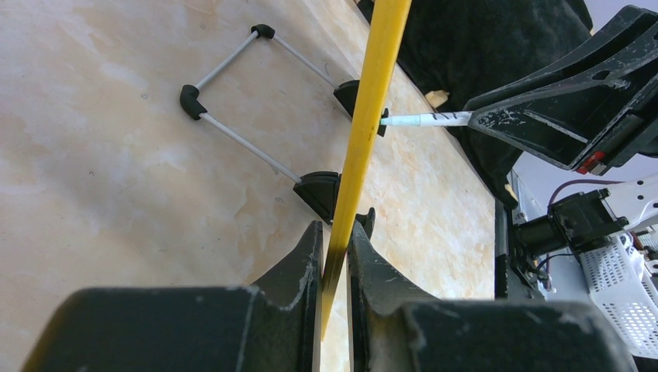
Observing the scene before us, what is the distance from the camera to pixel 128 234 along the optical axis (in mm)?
166

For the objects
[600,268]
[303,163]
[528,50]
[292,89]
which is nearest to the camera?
[303,163]

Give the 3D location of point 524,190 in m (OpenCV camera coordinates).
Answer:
(0.490, 0.011, 0.857)

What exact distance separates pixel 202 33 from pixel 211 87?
55 millimetres

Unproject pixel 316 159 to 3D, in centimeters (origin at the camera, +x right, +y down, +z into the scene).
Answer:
(-1.6, -2.4, 30.1)

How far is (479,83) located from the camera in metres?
0.570

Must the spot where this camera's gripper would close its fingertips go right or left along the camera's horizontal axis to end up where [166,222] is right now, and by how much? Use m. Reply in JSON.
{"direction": "left", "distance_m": 0.092}

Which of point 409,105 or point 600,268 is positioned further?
point 600,268

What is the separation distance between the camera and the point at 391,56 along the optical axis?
0.247ft

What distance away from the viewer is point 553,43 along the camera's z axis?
548 mm

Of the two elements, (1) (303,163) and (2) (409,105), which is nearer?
(1) (303,163)

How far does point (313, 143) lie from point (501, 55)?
0.415m

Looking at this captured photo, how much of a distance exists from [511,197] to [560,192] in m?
0.288

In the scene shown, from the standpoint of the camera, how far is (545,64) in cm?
54.5

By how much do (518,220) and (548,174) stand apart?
0.929ft

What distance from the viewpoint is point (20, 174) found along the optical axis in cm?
14.7

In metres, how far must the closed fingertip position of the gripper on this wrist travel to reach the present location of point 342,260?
0.030

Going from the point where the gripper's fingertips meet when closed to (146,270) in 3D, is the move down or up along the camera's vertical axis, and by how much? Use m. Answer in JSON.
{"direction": "down", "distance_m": 0.023}

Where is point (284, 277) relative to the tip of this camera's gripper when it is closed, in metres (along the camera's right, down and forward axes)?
(-0.013, 0.005, -0.062)

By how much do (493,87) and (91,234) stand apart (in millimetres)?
593

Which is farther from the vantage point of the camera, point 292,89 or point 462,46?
point 462,46

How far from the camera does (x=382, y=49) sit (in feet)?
0.244

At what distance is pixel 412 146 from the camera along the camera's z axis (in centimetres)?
47.1

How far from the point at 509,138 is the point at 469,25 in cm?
37.7

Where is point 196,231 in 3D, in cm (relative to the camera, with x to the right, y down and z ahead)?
(-7.9, 2.6, 19.2)

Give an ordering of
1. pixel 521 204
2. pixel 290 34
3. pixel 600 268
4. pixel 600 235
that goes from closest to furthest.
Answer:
pixel 290 34, pixel 600 235, pixel 600 268, pixel 521 204

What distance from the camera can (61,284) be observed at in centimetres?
14.0
